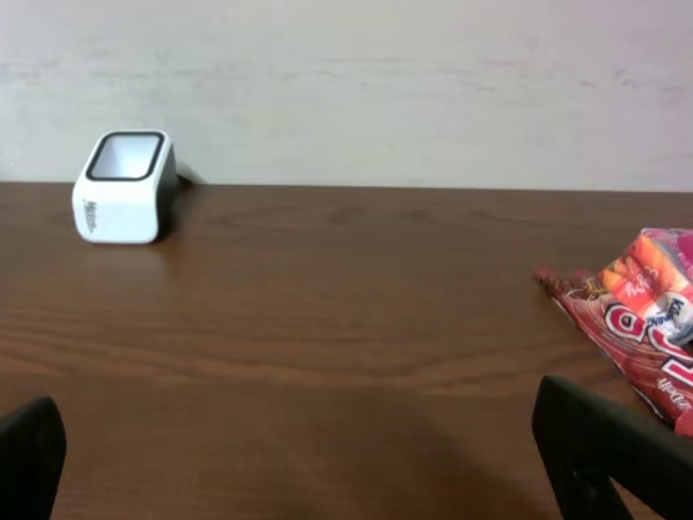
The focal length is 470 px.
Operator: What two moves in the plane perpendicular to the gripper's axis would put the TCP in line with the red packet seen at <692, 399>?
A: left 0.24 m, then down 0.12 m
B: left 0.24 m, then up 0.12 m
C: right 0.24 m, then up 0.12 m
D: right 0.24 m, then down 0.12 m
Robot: D
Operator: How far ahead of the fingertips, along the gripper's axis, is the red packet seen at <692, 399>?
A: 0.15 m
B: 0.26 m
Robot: A
